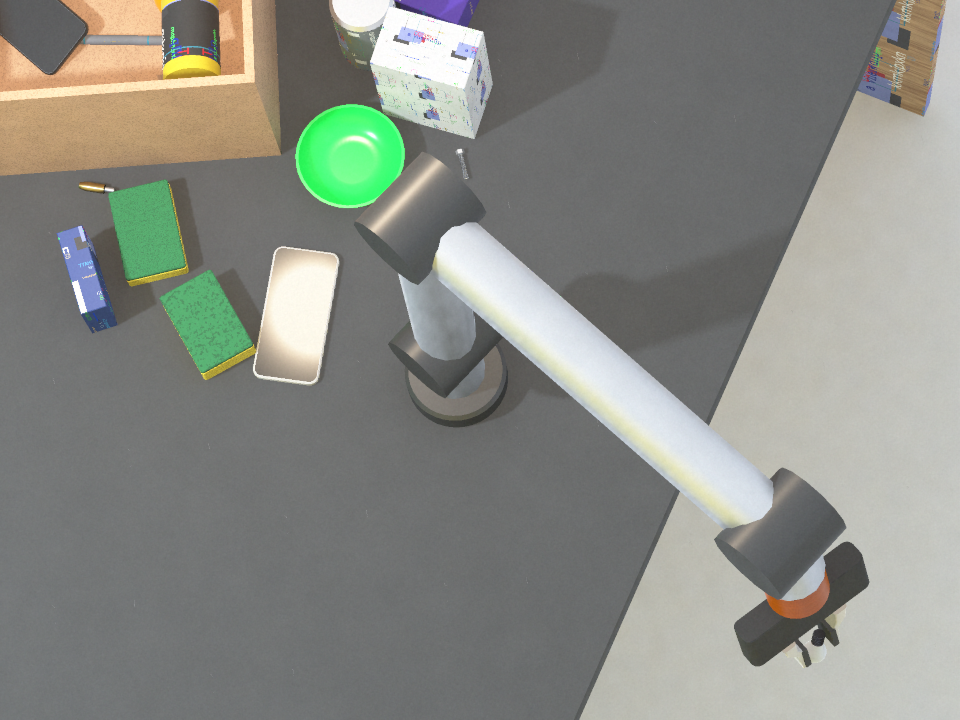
does the camera sit more than 2.1 metres from pixel 588,506
=> Yes.
does the camera sit more than 7 metres from the bowl located at 349,155
=> No.
In this image, is the pen located at 122,40 over 9 metres away from the camera?
=> No.
Please tell me the depth of the box located at 87,279 as seen from the camera. (in meters) Round it.
=> 3.6
